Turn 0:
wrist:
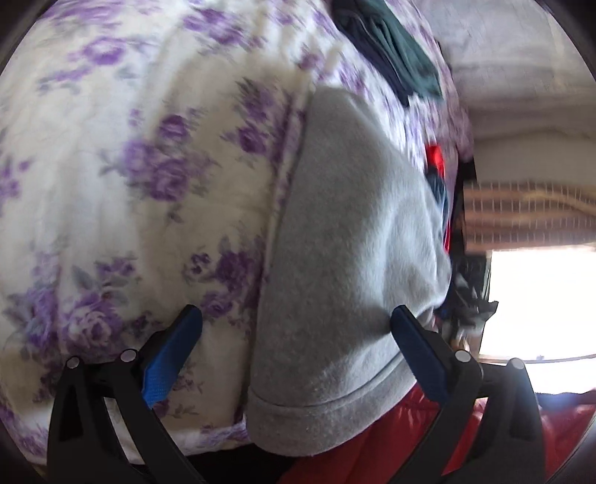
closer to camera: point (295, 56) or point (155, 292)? Pretty sure it's point (155, 292).
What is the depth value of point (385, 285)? 12 centimeters.
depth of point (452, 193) Its depth is about 74 centimeters.
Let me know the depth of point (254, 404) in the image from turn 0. Estimated at 9 centimeters.
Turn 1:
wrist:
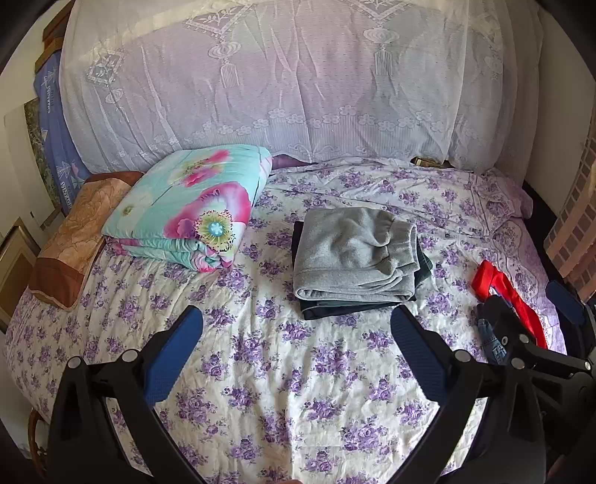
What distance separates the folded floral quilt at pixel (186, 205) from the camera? Somewhere near 50 centimeters.
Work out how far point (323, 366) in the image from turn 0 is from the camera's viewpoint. Close to 9 centimeters.
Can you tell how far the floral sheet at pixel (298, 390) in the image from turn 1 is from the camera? Around 33 centimeters.
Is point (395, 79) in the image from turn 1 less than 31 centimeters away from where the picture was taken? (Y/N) N
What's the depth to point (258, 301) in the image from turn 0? That's 12 centimeters.
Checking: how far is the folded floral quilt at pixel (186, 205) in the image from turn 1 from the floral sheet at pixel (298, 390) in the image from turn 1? Just about 47 centimeters.
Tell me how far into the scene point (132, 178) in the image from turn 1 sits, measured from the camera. Approximately 70 centimeters.
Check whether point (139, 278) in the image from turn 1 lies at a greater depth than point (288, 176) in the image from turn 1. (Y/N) N
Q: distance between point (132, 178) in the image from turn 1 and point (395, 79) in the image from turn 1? Roughly 97 centimeters.
